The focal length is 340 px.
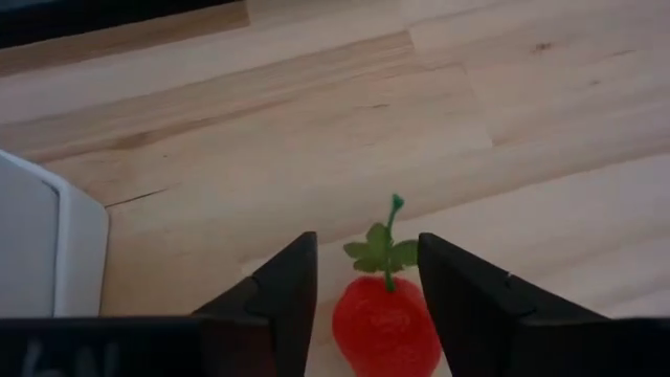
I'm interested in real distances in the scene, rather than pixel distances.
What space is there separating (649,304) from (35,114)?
0.285m

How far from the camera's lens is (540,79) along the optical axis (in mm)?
166

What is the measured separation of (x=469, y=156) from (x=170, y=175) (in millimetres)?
136

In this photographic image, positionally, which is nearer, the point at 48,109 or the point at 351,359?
the point at 351,359

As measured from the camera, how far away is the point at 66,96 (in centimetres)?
16.0

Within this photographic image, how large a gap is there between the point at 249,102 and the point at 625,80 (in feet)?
0.607

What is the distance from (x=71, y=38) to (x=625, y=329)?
23.0 cm

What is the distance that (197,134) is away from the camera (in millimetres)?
156

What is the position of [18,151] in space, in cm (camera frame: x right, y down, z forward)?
(-14.6, -1.8, 15.4)

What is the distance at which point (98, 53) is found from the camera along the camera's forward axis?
0.166 metres

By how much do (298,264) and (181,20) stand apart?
15.4 centimetres

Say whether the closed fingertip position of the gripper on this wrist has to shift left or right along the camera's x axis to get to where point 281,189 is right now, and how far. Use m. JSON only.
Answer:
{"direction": "left", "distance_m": 0.035}

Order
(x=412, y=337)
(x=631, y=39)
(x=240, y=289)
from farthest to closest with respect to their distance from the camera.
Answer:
(x=631, y=39), (x=412, y=337), (x=240, y=289)

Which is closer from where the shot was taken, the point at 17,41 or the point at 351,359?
the point at 351,359

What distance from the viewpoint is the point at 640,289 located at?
14.2 centimetres

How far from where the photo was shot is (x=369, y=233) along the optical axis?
14.5 centimetres

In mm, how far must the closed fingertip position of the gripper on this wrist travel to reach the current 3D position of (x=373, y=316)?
25

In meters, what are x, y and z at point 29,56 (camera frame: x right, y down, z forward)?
(-0.151, -0.066, 0.165)

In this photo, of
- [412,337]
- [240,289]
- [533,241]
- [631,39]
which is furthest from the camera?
[631,39]

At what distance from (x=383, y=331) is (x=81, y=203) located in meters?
0.119

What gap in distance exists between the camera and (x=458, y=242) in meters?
0.145

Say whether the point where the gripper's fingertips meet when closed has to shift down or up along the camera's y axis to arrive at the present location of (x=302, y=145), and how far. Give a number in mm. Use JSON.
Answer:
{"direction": "up", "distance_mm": 40}

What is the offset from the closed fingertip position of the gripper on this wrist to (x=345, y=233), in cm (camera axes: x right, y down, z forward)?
(-0.6, -0.1, 3.6)

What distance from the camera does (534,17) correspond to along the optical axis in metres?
0.175

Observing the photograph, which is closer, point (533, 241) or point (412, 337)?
point (412, 337)

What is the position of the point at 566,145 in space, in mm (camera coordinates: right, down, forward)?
(107, -22, 157)

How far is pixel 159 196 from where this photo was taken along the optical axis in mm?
149
